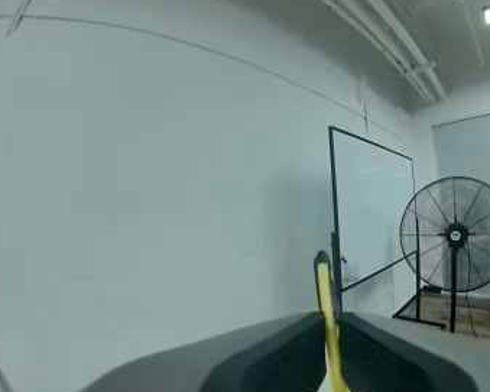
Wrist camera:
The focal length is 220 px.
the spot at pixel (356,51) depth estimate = 1835 mm
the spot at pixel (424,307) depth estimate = 1717 mm
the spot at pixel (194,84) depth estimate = 1071 mm
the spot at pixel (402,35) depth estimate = 1237 mm
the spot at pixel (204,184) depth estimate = 1051 mm
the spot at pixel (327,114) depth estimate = 1495 mm
